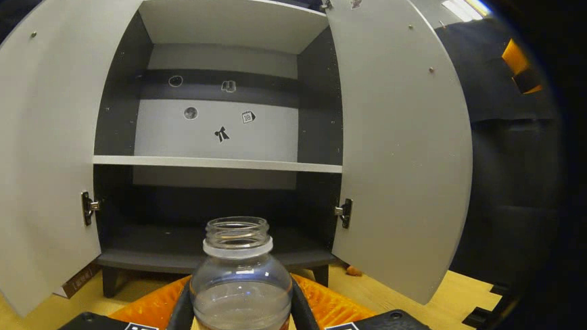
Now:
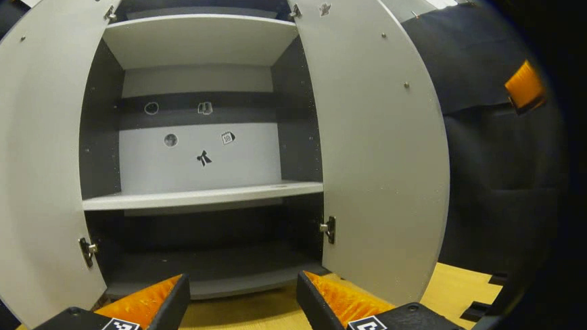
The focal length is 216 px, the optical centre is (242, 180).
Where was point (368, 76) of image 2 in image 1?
[393, 62]
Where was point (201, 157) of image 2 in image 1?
[219, 132]
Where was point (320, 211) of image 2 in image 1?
[336, 194]
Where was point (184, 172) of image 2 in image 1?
[200, 145]
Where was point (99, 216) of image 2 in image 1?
[107, 180]
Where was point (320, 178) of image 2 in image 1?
[340, 161]
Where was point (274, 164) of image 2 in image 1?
[291, 147]
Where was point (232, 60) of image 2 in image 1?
[261, 44]
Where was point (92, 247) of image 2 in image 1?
[94, 204]
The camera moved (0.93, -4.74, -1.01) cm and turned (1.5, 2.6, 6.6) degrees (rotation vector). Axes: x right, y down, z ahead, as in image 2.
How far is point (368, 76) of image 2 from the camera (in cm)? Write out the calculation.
In image 1: (393, 62)
Lens distortion: too large to triangulate
Depth ≈ 24.4 cm
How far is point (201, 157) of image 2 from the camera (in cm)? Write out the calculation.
In image 1: (219, 132)
Lens distortion: too large to triangulate
Depth ≈ 58.3 cm
